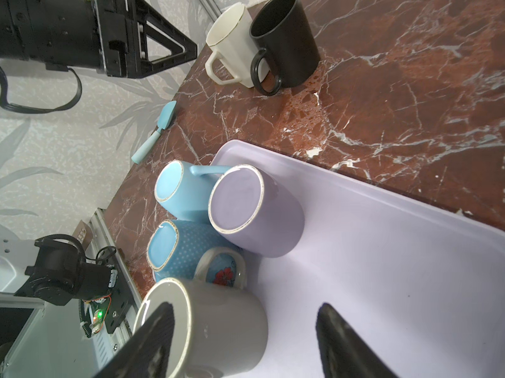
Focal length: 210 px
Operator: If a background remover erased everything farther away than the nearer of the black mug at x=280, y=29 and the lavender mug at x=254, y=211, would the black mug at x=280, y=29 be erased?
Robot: yes
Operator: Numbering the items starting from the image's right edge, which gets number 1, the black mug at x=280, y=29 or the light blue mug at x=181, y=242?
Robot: the black mug
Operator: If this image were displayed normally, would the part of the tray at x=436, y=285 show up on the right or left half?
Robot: right
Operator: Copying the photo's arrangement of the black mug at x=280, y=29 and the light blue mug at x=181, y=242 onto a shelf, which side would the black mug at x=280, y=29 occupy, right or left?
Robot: right
